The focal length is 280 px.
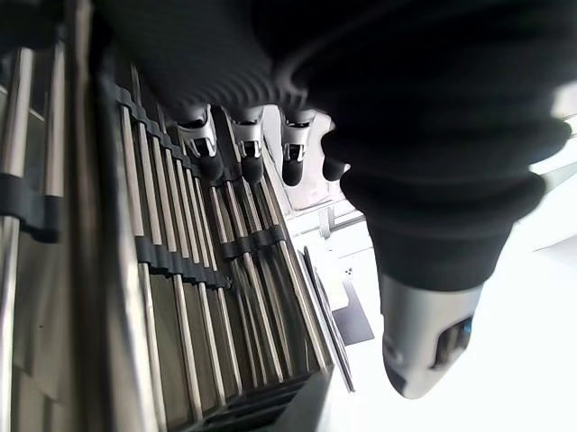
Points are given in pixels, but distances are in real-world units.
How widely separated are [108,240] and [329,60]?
0.066 meters

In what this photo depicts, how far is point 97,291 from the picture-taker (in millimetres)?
65

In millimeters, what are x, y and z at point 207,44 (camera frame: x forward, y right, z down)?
(62, -19, -41)

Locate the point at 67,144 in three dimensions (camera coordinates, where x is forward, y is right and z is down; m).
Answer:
(0.081, -0.065, -0.025)

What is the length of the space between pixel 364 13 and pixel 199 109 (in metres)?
0.099

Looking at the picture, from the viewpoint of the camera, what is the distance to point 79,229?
0.072 m

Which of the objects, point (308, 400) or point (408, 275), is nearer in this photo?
point (408, 275)

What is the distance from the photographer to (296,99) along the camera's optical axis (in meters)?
0.073

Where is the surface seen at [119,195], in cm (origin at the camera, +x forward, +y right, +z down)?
(7.9, -4.9, -1.0)

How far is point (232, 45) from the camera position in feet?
0.201

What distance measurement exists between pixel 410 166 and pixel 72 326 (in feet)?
0.261

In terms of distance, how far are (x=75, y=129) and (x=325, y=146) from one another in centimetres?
7.1

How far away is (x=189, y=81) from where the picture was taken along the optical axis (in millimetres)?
74

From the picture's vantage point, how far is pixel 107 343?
6.2 cm

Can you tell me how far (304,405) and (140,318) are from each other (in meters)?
0.089

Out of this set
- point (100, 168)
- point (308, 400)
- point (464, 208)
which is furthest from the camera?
point (308, 400)

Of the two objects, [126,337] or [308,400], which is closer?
[126,337]

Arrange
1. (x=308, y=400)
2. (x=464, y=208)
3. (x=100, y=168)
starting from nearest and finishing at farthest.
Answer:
(x=464, y=208)
(x=100, y=168)
(x=308, y=400)

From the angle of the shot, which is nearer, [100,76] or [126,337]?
[126,337]

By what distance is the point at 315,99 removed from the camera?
6.4 cm

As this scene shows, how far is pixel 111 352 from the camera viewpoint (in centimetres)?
6.1

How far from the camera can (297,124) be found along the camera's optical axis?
14.8 cm
